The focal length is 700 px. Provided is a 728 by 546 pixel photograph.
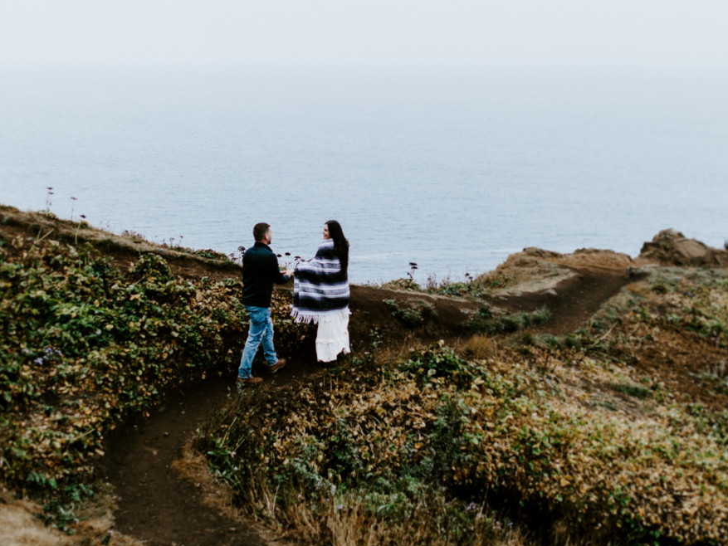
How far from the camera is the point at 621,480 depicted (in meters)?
11.4

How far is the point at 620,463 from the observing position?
38.5 ft

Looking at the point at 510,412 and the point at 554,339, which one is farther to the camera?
the point at 554,339

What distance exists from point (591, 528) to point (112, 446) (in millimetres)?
7101

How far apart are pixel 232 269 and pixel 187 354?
136 inches

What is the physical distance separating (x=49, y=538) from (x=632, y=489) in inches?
337

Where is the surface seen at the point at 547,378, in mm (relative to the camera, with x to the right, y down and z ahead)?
(3779, 2189, 14656)

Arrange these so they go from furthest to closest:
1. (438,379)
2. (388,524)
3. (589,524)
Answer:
(438,379) → (589,524) → (388,524)

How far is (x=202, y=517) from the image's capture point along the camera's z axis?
8.61 meters

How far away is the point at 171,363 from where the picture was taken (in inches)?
459

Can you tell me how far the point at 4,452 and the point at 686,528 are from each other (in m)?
9.79

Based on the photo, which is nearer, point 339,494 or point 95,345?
point 339,494

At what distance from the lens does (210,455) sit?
986cm

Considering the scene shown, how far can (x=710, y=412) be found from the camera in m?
15.1

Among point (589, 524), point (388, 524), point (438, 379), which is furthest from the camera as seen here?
point (438, 379)

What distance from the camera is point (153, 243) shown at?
50.9 ft

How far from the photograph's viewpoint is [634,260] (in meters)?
30.4

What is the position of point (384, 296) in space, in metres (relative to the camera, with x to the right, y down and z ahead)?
(0.47, 0.55, 16.33)

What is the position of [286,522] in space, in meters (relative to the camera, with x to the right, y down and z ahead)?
(-0.97, 3.09, 8.65)

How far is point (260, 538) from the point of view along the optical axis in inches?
327

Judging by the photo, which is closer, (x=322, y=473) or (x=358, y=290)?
(x=322, y=473)

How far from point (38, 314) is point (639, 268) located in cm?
2185

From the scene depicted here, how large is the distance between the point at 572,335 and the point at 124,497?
487 inches
